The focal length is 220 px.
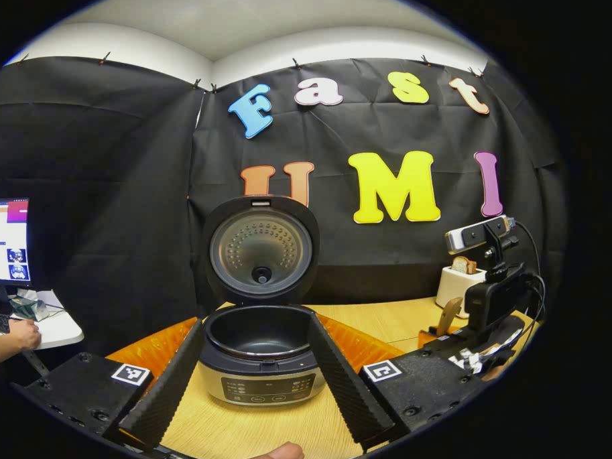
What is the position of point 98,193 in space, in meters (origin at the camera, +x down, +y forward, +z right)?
(-0.159, 0.495, -0.754)

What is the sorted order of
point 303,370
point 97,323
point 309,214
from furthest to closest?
point 97,323, point 309,214, point 303,370

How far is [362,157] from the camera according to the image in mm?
729

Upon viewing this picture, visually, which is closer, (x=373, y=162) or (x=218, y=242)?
(x=218, y=242)

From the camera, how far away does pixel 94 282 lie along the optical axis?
1.551 ft

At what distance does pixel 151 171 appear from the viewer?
70.2cm

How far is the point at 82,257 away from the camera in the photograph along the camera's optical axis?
44.0 cm

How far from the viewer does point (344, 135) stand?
0.75 m

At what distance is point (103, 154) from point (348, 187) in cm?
96.4

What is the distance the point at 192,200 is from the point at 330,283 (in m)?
0.73

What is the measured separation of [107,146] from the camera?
1.607ft

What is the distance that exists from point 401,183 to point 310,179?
0.34m

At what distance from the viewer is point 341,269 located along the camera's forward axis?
748mm

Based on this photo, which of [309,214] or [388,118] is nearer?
[309,214]

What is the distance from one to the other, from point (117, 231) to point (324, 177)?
0.85 metres

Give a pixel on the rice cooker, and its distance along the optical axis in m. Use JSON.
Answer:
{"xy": [259, 369], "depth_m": 0.192}

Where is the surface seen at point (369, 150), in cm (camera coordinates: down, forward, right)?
(-32.8, 72.3, 25.2)

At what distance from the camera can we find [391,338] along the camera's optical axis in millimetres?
459
